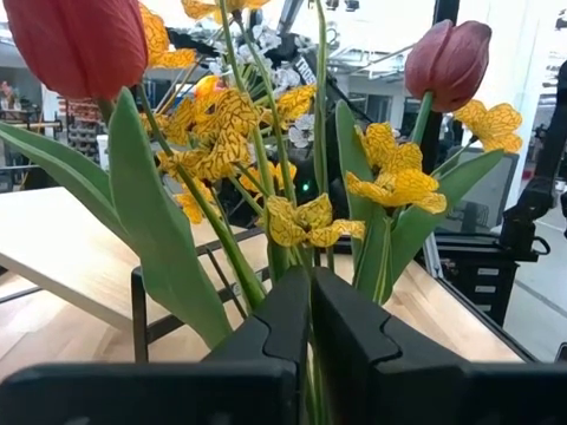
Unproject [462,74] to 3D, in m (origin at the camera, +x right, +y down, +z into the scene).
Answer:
(0.083, -0.064, 0.178)

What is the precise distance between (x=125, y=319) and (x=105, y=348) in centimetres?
24.2

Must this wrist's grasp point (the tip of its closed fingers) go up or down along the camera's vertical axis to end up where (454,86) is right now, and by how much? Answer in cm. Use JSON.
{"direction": "up", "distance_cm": 7.9}

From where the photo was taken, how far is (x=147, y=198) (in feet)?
0.343

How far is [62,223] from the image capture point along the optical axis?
1.298 feet

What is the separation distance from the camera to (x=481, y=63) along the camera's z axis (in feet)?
0.587

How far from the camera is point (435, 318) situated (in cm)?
55.9

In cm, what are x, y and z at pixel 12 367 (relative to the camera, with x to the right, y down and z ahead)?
(-28.1, 16.1, 38.4)

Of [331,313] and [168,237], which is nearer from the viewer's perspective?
[331,313]

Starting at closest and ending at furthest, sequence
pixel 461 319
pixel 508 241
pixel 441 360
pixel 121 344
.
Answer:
1. pixel 441 360
2. pixel 121 344
3. pixel 461 319
4. pixel 508 241

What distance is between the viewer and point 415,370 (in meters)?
0.046

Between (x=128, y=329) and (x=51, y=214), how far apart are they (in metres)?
0.272

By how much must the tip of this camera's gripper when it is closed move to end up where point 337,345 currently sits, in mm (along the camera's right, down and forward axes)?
(3, 6, -33)

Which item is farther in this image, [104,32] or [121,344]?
[121,344]

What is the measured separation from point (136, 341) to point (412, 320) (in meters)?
0.438

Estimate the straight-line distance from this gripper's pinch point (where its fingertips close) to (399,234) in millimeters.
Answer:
65

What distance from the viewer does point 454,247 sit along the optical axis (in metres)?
0.850

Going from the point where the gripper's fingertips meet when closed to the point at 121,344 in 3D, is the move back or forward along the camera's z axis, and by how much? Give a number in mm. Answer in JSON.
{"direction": "forward", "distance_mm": 326}

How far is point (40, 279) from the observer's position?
0.278 m

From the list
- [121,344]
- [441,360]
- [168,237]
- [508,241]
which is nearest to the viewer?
[441,360]

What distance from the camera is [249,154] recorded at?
4.86 inches

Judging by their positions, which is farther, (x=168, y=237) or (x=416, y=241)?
(x=416, y=241)

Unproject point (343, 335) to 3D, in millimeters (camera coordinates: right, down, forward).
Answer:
(11, 24, 73)

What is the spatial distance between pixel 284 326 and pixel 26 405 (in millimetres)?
42

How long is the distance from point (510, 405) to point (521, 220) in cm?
94.0

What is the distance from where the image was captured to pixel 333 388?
0.081m

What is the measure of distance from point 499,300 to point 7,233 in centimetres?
93.4
